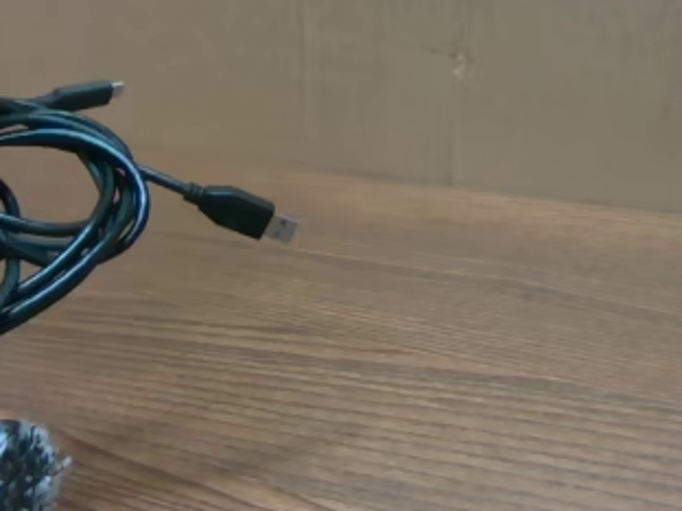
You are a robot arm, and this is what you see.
**Question:** What's the depth of the surface at (414, 265) in this frame in cm? Round it. Return JSON.
**Answer:** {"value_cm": 52}

**Question:** Give me the direct distance from the surface at (25, 291) to the surface at (267, 409). In cm, please. Round it. Return JSON.
**Answer:** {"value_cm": 19}

**Question:** From the camera, how far is the surface at (252, 97) in cm? Round it. Return JSON.
**Answer:** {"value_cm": 70}

**Question:** Judge whether the surface at (250, 5) lies more than 30 cm away from the camera. Return JSON.
**Answer:** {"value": true}

**Question:** I want to know how far the surface at (252, 97) is from the surface at (250, 5). In cm, please. Round it. Return JSON.
**Answer:** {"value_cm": 9}

